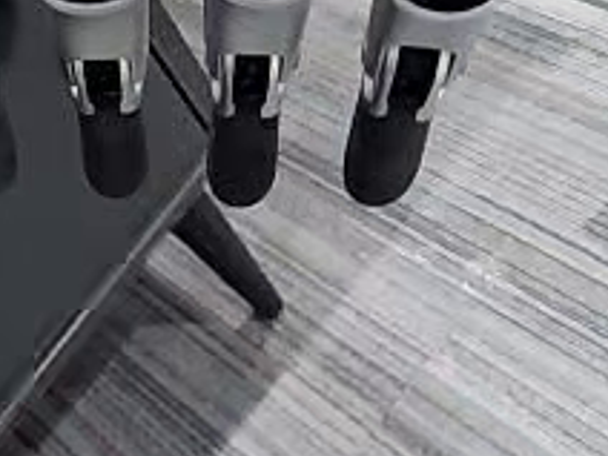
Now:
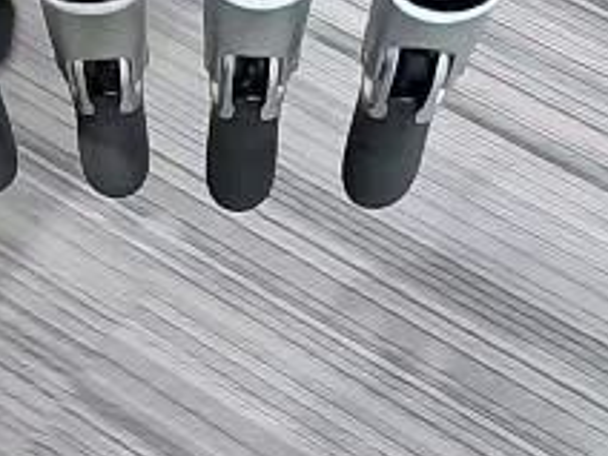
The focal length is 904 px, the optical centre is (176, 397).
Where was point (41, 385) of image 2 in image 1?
[354, 414]
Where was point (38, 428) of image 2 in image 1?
[347, 453]
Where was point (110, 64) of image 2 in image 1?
on the gripper
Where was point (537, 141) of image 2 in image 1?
out of view
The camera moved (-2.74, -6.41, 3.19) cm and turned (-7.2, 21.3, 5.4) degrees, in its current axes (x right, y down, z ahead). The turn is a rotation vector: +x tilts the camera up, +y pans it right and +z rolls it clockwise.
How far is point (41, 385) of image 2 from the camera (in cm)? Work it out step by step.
Match in image 1: (354, 414)
Lens distortion: small
Corrected for the turn = (354, 414) rotated by (7.2, -21.3, -5.4) degrees = (9, 298)
Disparity in y = 298 − 385 = -87 px
Pixels from centre = 298 − 397 = -99 px
Depth = (focal length × move down − pixels from centre × move ahead) ÷ disparity = (904 × (-6.41) − (-99) × 3.19) ÷ (-87) = (-5794.64 − (-315.81)) ÷ (-87) = -5478.83 ÷ (-87) = 63.0 cm
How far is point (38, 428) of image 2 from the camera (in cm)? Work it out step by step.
Match in image 1: (347, 453)
Lens distortion: small
Corrected for the turn = (347, 453) rotated by (7.2, -21.3, -5.4) degrees = (6, 338)
Disparity in y = 338 − 428 = -90 px
Pixels from centre = 338 − 397 = -59 px
Depth = (focal length × move down − pixels from centre × move ahead) ÷ disparity = (904 × (-6.41) − (-59) × 3.19) ÷ (-90) = (-5794.64 − (-188.21)) ÷ (-90) = -5606.43 ÷ (-90) = 62.3 cm
